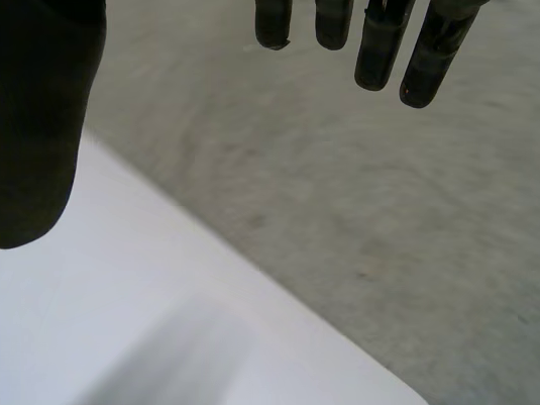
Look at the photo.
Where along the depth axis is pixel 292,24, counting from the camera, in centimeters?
Roughly 63.7 centimeters
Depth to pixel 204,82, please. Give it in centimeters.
Roughly 69.0 centimeters
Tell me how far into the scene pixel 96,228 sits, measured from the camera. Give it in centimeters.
Roughly 54.2 centimeters
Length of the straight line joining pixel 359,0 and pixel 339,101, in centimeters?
Roughly 15.5 centimeters
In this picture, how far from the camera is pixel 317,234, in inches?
Roughly 27.3 inches
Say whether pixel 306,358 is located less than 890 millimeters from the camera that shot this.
Yes
